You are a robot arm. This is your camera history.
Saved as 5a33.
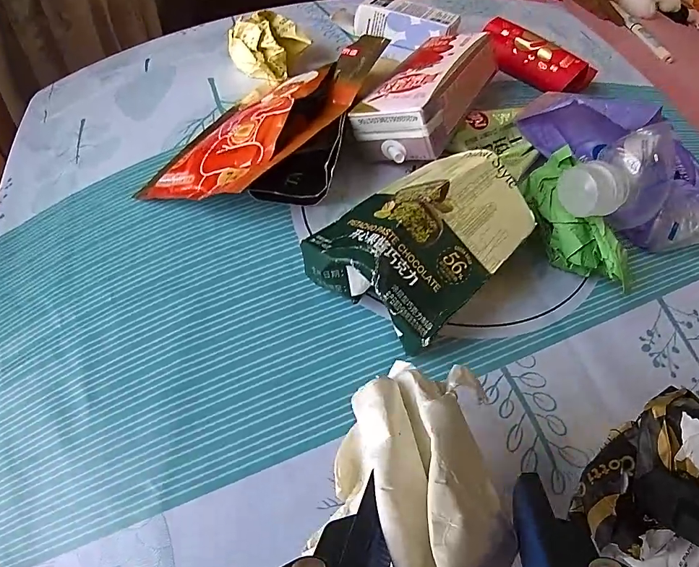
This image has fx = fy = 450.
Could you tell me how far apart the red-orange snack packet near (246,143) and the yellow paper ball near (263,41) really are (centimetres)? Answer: The 3D distance between the red-orange snack packet near (246,143) and the yellow paper ball near (263,41) comes to 13.6 cm.
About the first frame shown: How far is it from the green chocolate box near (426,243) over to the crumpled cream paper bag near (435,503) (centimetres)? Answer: The distance separating the green chocolate box near (426,243) and the crumpled cream paper bag near (435,503) is roughly 12.0 cm.
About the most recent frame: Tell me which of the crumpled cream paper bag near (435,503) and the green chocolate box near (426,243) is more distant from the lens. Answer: Checking the crumpled cream paper bag near (435,503) against the green chocolate box near (426,243), the farther from the camera turns out to be the green chocolate box.
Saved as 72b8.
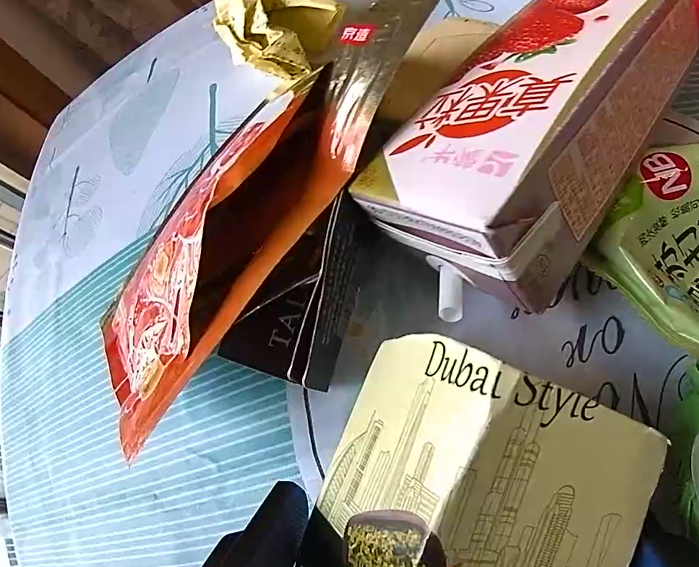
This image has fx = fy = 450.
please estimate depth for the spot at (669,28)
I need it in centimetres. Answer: The spot at (669,28) lies at roughly 9.7 cm from the camera.
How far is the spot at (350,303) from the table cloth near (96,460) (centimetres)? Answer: The real-world distance between the spot at (350,303) and the table cloth near (96,460) is approximately 14.3 cm.
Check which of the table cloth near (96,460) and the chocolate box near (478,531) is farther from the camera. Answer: Of the table cloth near (96,460) and the chocolate box near (478,531), the one with the larger depth is the table cloth.
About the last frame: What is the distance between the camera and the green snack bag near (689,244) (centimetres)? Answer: The scene depth at the green snack bag near (689,244) is 9.9 cm.
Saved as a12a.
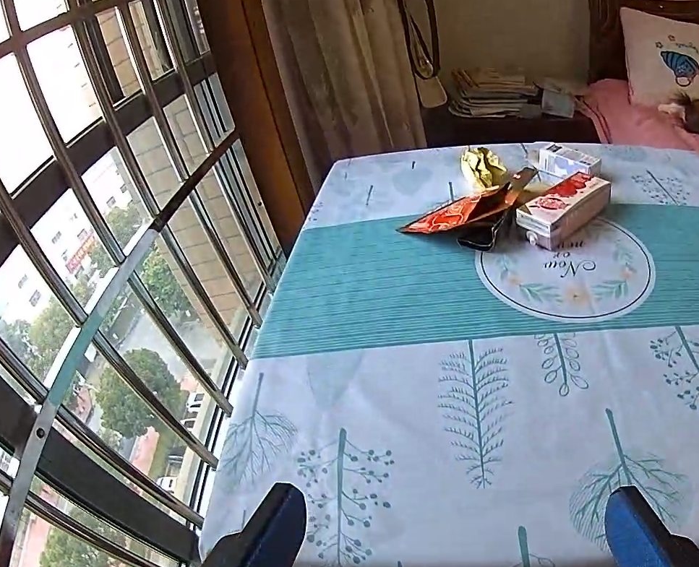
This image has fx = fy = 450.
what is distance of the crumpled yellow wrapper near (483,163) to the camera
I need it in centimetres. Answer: In this image, the depth of the crumpled yellow wrapper near (483,163) is roughly 59.0 cm.
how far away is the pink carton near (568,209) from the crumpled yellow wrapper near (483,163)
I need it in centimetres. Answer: The distance of the crumpled yellow wrapper near (483,163) from the pink carton near (568,209) is about 16.3 cm.
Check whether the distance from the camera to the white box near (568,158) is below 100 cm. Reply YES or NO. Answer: YES
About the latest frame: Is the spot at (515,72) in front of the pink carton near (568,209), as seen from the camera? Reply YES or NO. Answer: NO
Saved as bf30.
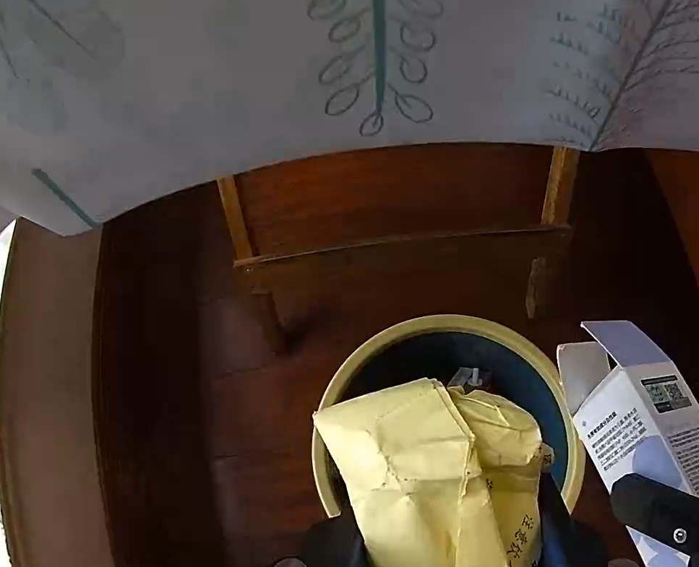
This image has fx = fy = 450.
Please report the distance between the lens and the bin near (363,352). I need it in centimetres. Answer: From where the picture was taken, the bin near (363,352) is about 38.7 cm away.
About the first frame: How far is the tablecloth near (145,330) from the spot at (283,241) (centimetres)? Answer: The direct distance between the tablecloth near (145,330) and the spot at (283,241) works out to 9.1 cm.
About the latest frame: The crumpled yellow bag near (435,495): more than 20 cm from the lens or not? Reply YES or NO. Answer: NO
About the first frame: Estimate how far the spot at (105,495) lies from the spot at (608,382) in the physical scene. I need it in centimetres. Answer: The spot at (608,382) and the spot at (105,495) sit about 27.1 cm from each other.
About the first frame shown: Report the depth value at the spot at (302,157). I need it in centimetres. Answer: The distance between the lens and the spot at (302,157) is 25.7 cm.
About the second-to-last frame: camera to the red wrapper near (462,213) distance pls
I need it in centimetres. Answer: The camera sees the red wrapper near (462,213) at a depth of 49.8 cm.
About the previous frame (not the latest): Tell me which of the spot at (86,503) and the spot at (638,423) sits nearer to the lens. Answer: The nearer to the camera, of the spot at (86,503) and the spot at (638,423), is the spot at (638,423).
